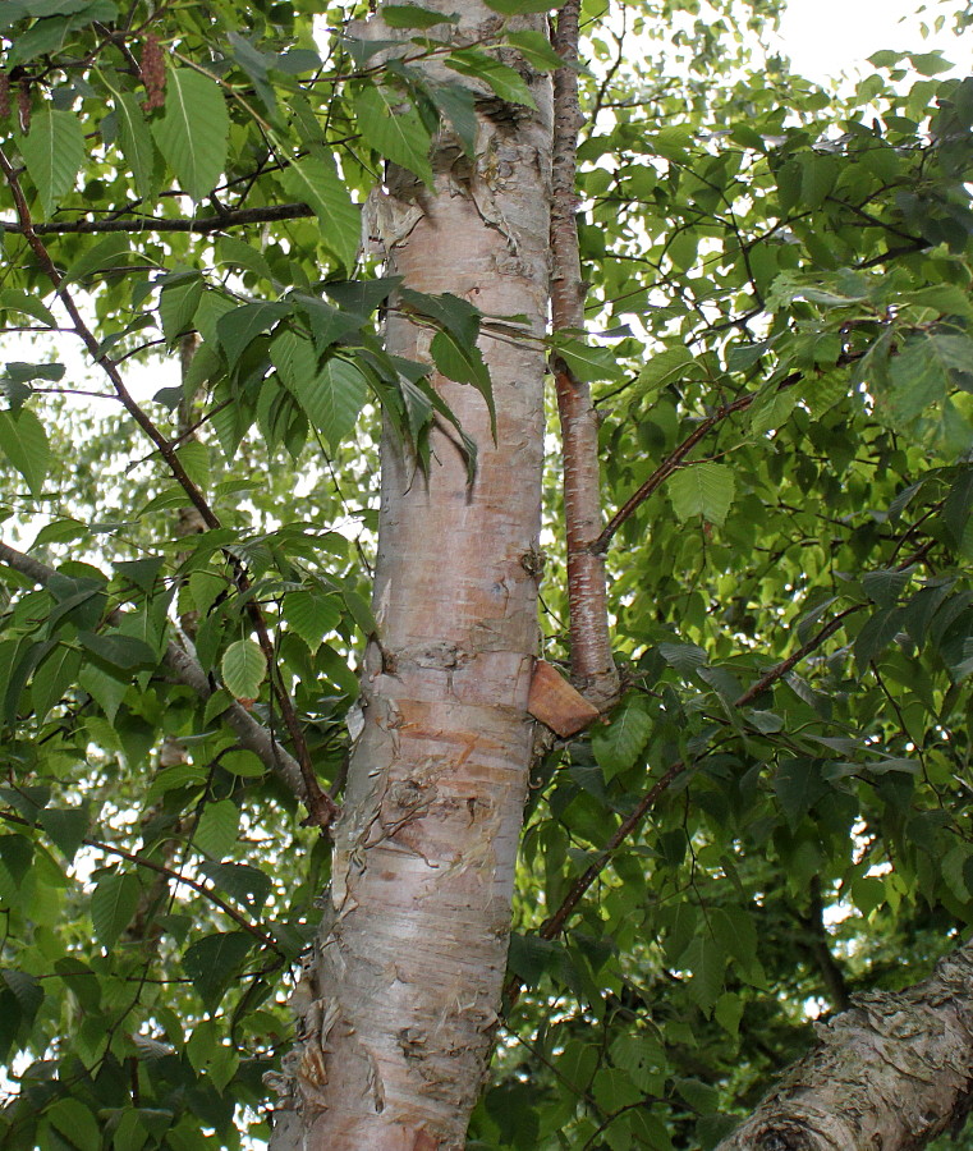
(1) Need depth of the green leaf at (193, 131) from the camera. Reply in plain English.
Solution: 69.4 centimeters.
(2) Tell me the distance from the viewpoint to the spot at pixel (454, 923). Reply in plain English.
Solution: Roughly 77.2 centimeters from the viewpoint.
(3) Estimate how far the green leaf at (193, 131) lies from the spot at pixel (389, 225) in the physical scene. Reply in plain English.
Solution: I get 22.0 centimeters.
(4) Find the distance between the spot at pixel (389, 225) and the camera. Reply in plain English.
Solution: Estimated at 89.9 centimeters.
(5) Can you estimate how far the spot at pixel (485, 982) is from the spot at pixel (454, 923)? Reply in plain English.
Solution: Just about 3.7 centimeters.
